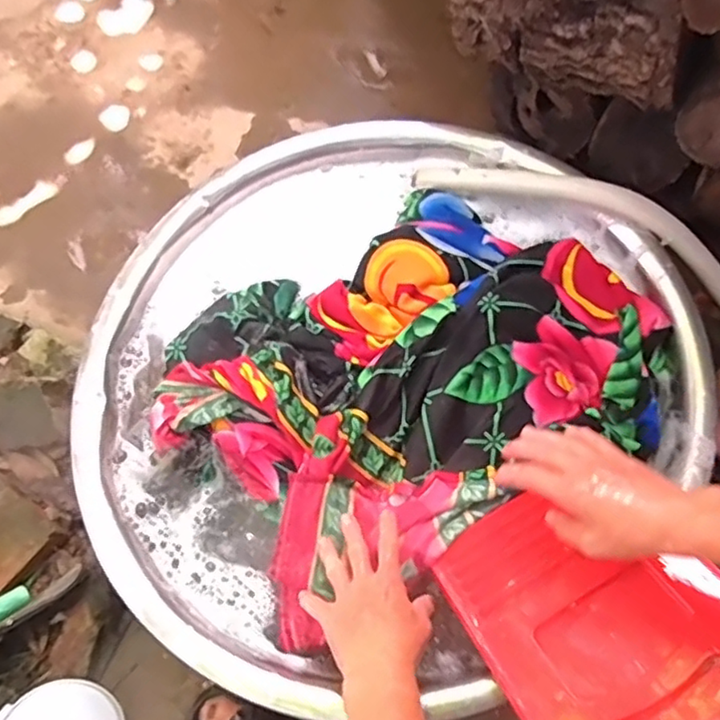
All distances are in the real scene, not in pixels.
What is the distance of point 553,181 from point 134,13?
0.823 metres

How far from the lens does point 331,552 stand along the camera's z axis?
0.576 meters

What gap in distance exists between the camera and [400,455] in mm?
620

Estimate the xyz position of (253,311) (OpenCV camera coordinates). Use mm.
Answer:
(-116, -52, 697)

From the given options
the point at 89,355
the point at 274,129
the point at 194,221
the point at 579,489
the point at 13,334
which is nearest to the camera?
the point at 579,489

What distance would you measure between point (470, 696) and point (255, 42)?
3.405 feet

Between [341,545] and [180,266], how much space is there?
1.233 feet

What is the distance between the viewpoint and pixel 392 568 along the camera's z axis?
0.532 metres

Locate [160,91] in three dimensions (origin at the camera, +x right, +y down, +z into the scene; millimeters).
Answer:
(-320, -431, 1072)

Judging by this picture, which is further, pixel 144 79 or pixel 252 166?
pixel 144 79

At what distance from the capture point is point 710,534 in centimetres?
40.1

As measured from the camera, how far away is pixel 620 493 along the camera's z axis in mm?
447

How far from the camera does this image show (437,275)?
672mm

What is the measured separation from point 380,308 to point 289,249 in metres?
0.154

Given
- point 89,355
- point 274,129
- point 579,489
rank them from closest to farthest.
point 579,489
point 89,355
point 274,129

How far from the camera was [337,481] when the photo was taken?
608mm

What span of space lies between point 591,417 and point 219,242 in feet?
1.530

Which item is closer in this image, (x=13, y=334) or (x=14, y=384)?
(x=14, y=384)

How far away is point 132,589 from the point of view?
57.3 cm

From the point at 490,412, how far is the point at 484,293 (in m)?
0.125

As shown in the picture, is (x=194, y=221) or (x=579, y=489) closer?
(x=579, y=489)

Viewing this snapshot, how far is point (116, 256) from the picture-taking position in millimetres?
963

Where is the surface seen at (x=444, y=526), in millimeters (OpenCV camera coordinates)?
(79, 157, 561)
